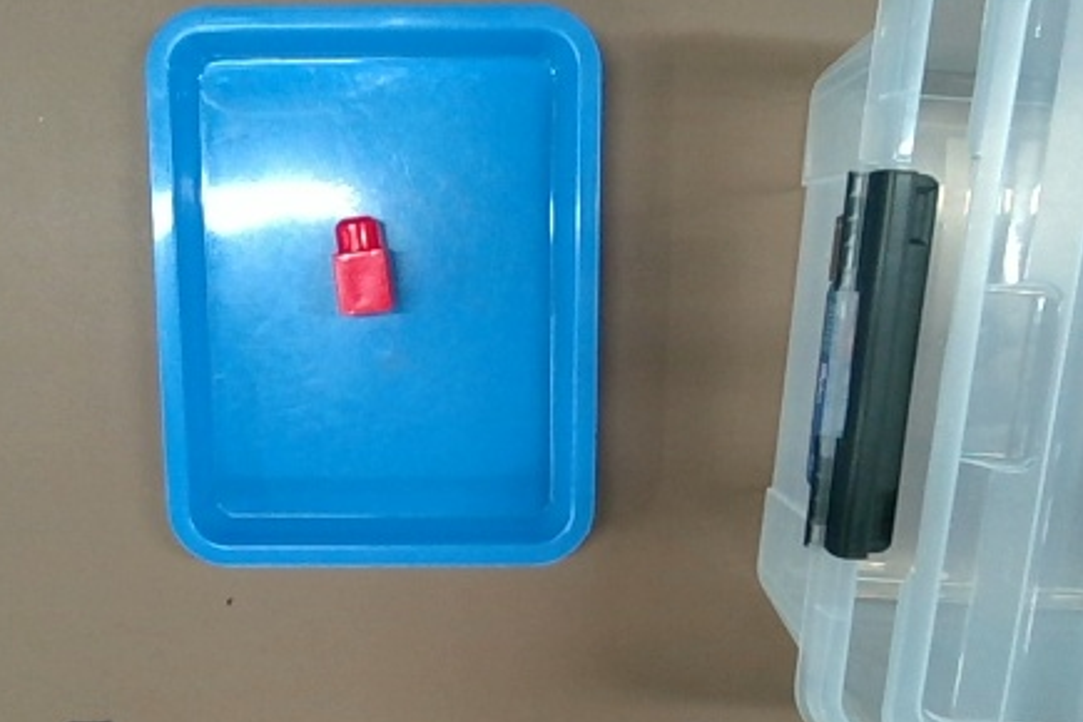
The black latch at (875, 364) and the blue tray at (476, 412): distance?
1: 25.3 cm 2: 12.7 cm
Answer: 1
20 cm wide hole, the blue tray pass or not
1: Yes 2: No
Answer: 2
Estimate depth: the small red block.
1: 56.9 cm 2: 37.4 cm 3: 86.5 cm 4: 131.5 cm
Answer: 1
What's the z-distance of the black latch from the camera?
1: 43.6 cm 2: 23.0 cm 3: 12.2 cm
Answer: 1
